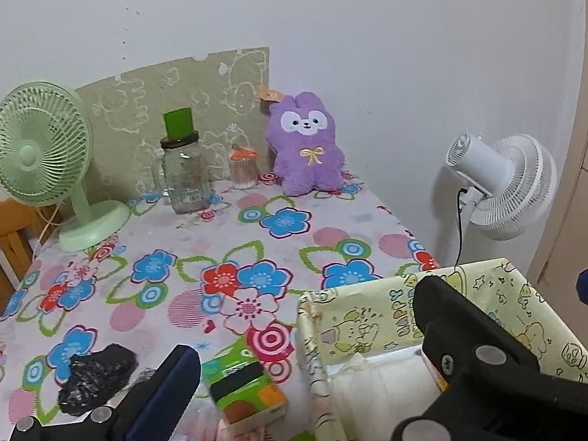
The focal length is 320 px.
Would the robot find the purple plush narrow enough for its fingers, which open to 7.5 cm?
No.
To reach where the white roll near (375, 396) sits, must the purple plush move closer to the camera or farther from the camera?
Closer.
